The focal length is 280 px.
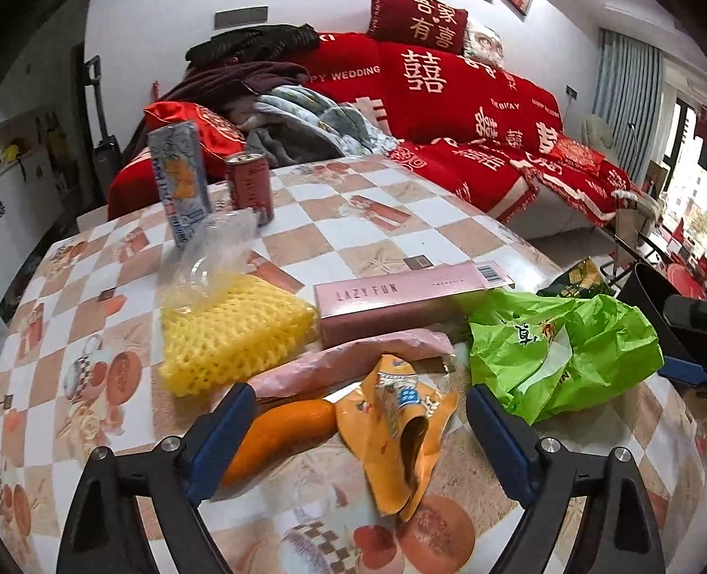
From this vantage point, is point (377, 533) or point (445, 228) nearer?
point (377, 533)

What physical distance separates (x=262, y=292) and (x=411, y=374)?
0.114 m

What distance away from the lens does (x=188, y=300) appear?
0.577 ft

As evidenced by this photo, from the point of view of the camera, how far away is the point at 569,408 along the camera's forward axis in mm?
127

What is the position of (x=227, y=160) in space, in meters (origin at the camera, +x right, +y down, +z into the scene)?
(-0.140, -0.142, 0.273)

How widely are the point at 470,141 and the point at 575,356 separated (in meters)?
1.461

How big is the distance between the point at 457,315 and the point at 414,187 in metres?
0.271

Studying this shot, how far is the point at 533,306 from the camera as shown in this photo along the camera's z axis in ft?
0.583

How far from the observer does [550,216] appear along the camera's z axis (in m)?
1.046

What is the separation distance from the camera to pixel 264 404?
0.155 m

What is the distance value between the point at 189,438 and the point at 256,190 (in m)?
0.280

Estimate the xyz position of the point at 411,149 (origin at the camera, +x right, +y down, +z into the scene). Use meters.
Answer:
(0.207, -0.500, 0.927)

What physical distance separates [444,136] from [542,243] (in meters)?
0.799

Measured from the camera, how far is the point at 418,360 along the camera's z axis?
18.7cm

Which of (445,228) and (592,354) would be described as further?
(445,228)

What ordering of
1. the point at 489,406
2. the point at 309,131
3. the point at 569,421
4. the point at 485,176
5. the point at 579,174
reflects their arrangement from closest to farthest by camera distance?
the point at 489,406 → the point at 569,421 → the point at 309,131 → the point at 485,176 → the point at 579,174

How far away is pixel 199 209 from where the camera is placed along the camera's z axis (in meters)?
0.267

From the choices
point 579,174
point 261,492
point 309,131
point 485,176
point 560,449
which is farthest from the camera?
point 579,174

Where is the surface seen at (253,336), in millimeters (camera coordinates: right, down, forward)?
(-60, 29, 162)

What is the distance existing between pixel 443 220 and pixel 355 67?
3.590ft

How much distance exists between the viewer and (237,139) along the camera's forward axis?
64.0 cm

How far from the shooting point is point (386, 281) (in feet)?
0.646

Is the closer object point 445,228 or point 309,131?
point 445,228
